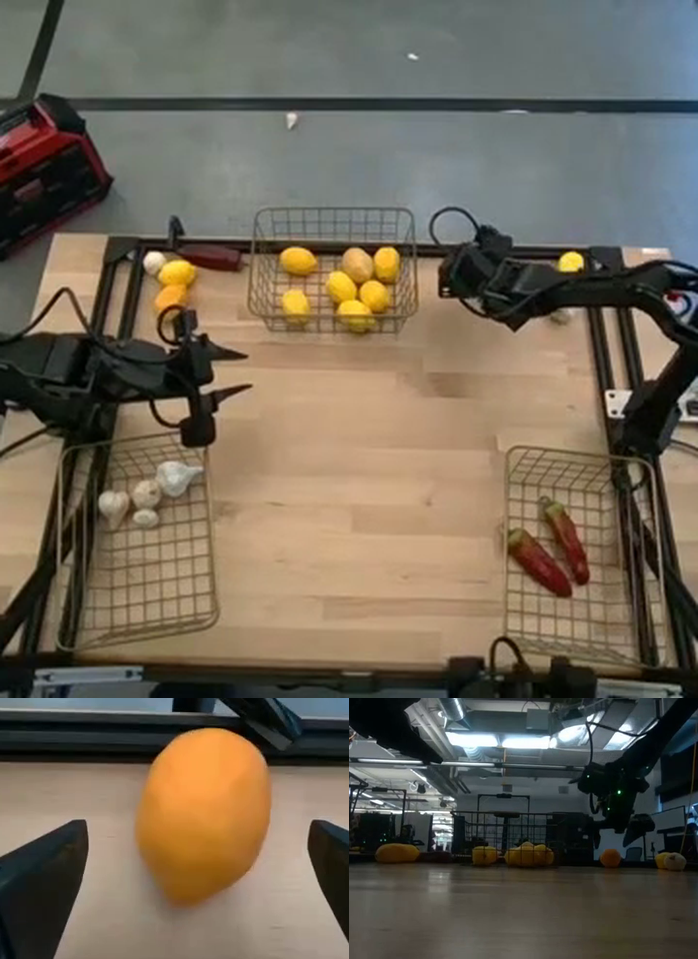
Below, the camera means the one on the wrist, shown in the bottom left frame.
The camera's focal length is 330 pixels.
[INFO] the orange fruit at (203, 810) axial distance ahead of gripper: 0.02m
